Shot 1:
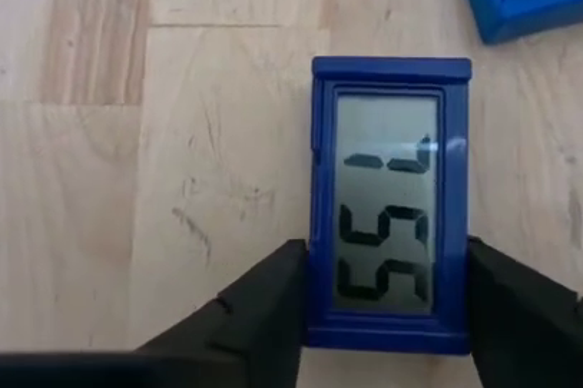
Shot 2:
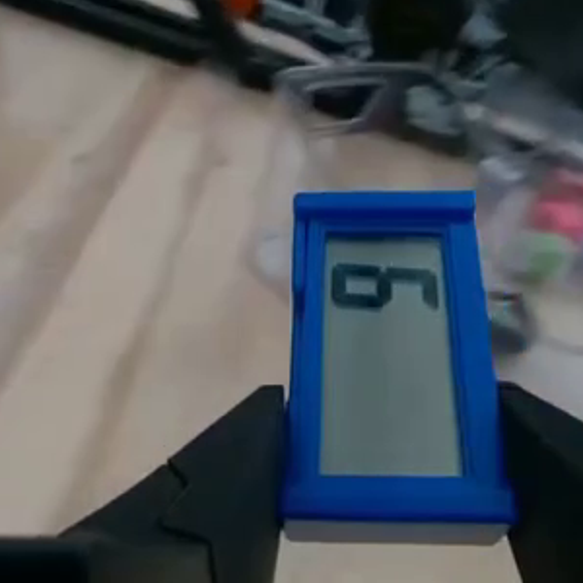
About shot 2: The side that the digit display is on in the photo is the right.
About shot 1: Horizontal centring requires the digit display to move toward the left.
